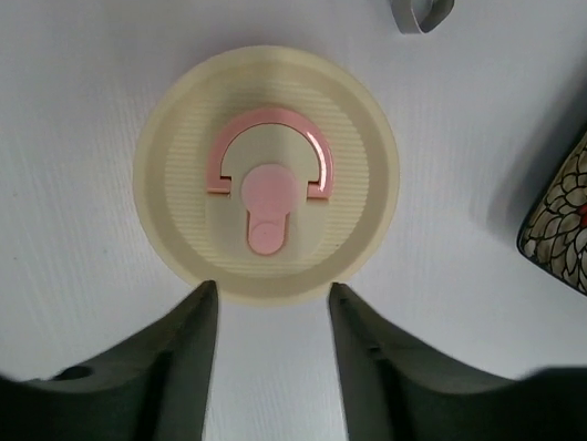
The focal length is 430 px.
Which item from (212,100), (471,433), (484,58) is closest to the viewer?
(471,433)

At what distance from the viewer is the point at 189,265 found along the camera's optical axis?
0.193 metres

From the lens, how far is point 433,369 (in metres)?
0.076

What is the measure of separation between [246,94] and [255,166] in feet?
0.094

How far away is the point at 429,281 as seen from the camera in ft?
0.935

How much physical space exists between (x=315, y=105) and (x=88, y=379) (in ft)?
0.459

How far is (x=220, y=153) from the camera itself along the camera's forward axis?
0.584 feet

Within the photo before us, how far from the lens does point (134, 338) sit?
93mm

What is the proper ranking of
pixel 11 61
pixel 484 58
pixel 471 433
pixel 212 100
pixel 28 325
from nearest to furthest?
pixel 471 433
pixel 212 100
pixel 11 61
pixel 484 58
pixel 28 325

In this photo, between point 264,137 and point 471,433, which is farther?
point 264,137

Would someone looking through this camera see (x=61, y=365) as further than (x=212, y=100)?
Yes

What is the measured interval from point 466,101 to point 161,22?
6.68 inches

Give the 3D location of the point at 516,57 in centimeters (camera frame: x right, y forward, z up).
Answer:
(12.3, 24.3, 9.0)

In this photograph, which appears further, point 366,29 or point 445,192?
point 445,192

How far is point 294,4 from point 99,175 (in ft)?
0.450

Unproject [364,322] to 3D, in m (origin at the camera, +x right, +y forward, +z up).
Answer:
(0.017, 0.104, -0.025)

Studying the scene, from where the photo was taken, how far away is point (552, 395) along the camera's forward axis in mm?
37

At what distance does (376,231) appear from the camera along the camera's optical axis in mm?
199

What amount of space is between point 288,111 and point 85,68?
117mm

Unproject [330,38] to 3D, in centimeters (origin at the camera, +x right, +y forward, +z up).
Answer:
(1.9, 22.7, 9.4)

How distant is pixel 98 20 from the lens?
0.212 metres

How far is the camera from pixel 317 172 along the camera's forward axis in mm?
184

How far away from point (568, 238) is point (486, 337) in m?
0.087
